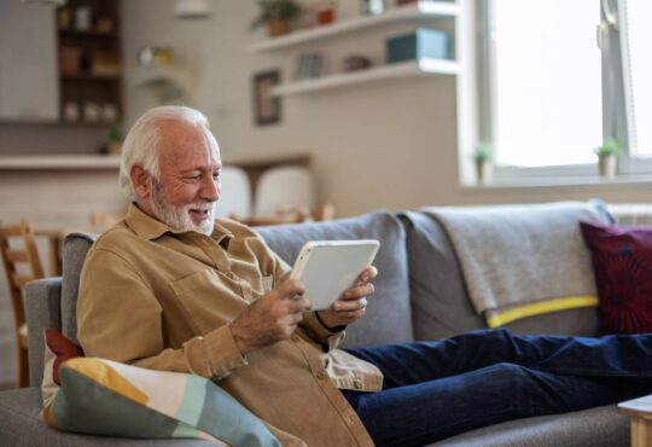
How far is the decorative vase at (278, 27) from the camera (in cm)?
582.8
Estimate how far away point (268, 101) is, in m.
6.277
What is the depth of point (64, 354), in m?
1.876
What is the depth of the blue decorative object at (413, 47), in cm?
481.6
